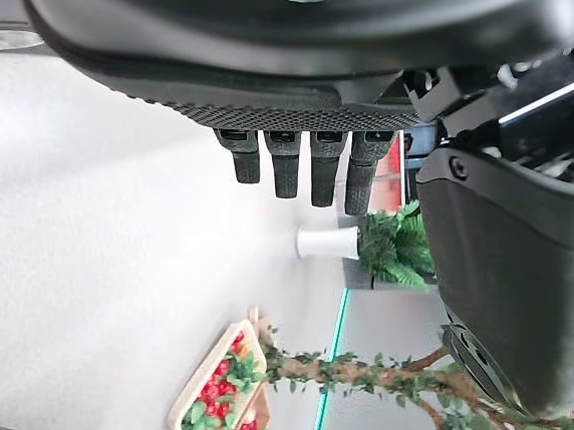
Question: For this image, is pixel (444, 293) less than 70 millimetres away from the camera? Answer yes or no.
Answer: No

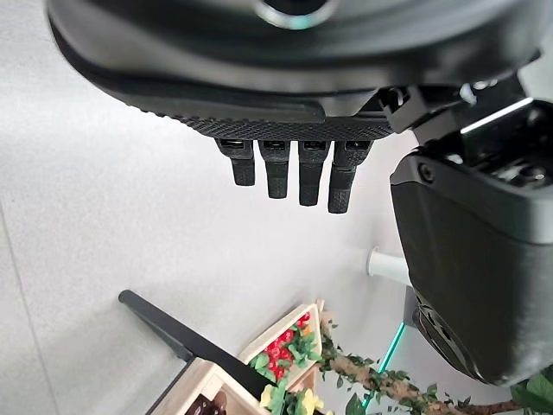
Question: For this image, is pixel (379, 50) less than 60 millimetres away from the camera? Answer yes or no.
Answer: Yes

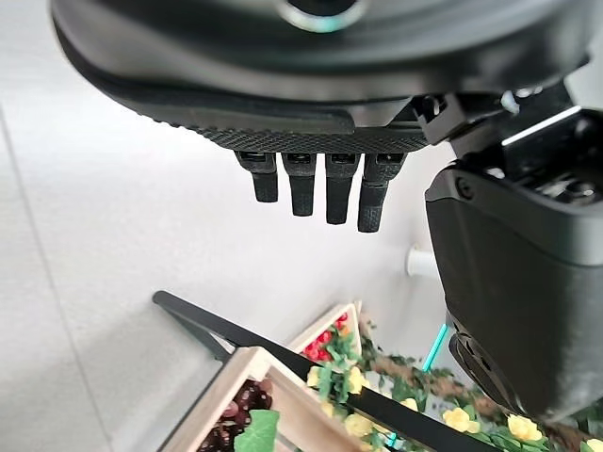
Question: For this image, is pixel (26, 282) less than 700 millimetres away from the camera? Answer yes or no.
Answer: Yes

